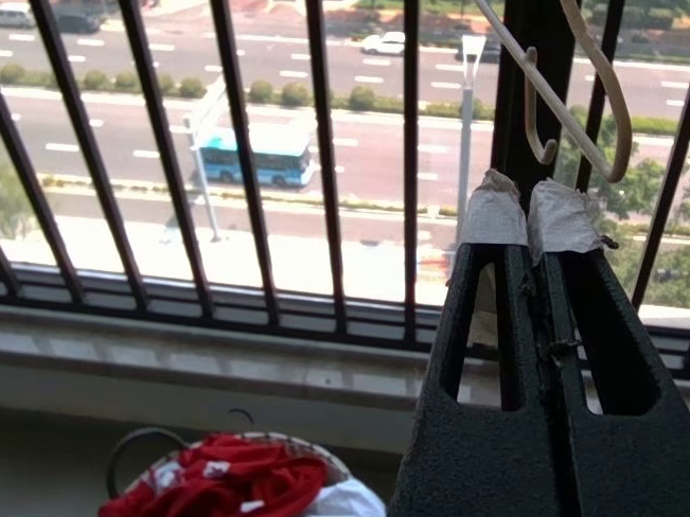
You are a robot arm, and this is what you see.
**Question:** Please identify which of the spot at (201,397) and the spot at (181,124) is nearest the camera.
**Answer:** The spot at (181,124).

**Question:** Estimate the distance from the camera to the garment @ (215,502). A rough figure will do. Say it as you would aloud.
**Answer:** Ninety-nine centimetres.

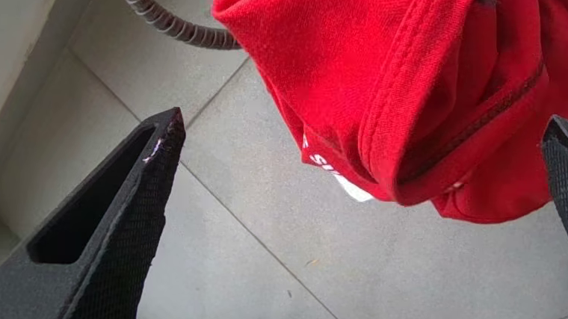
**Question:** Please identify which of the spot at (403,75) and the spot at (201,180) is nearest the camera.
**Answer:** The spot at (403,75).

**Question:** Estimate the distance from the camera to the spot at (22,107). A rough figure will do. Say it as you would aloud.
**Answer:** Eighty-six centimetres.

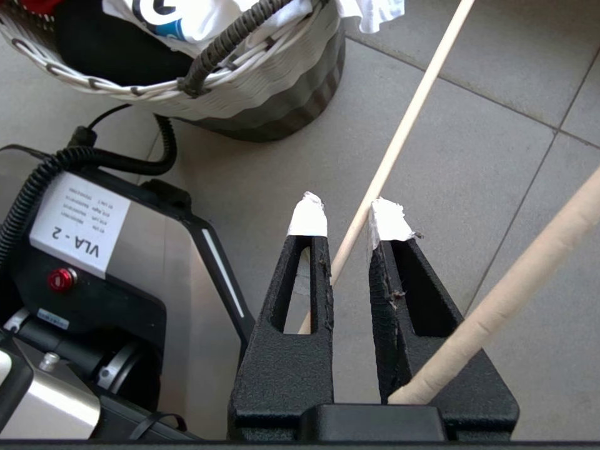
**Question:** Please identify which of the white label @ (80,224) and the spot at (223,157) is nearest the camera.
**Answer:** The white label @ (80,224).

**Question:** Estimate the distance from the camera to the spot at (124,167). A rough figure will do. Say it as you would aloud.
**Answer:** Fifty-five centimetres.

